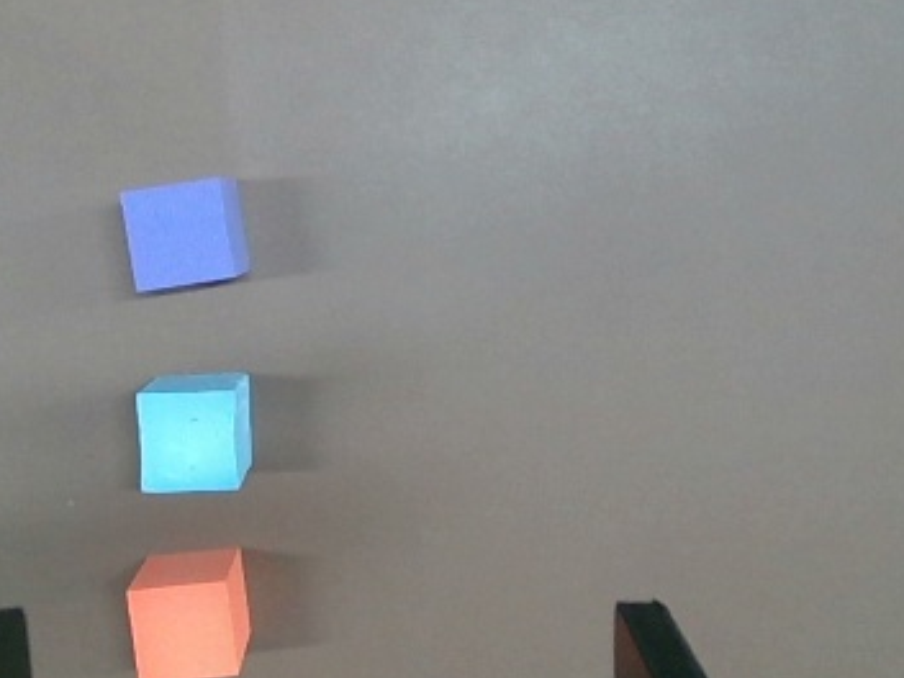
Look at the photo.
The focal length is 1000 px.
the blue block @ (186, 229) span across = 66 millimetres.
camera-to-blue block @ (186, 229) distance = 584 millimetres.
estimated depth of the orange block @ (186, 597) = 603 millimetres.
